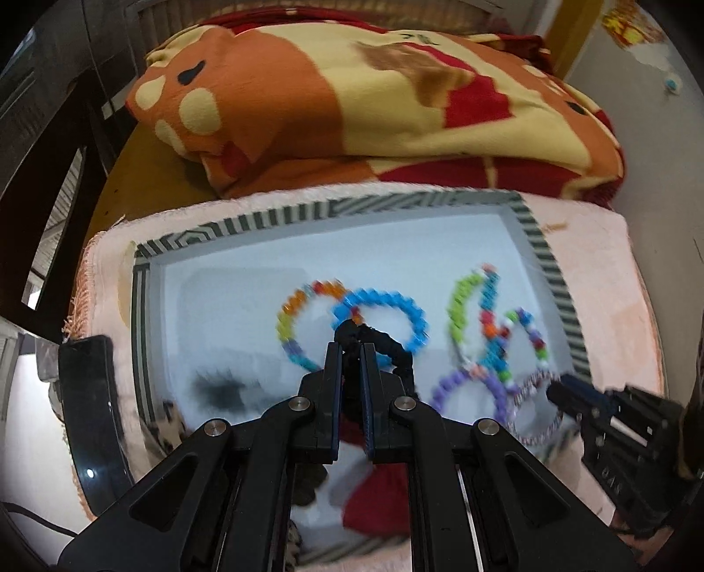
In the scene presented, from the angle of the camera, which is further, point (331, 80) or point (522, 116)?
point (522, 116)

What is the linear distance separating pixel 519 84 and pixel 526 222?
0.591 feet

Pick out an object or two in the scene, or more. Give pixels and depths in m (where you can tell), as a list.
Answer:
- black phone (88,418)
- striped-rim tray (273,216): 0.173 m
- folded orange-yellow blanket (352,97): 0.146 m
- black hair tie (391,348)

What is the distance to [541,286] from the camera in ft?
0.67

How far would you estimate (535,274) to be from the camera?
0.21 meters

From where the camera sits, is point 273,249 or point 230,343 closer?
point 230,343

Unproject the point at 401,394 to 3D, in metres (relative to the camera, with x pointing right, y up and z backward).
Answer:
(0.018, -0.037, -0.089)

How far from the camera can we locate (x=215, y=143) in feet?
0.51

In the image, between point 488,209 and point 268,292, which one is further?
point 488,209

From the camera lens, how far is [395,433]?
0.230ft

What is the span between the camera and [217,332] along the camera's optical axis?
0.17m

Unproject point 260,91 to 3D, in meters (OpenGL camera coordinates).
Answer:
(-0.055, 0.123, -0.131)

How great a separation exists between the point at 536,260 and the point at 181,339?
30.2 centimetres

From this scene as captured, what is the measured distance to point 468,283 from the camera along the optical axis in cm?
20.1

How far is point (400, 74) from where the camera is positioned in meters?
0.15

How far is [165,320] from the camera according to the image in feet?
0.54

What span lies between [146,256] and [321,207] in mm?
135

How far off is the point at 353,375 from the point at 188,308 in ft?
0.42
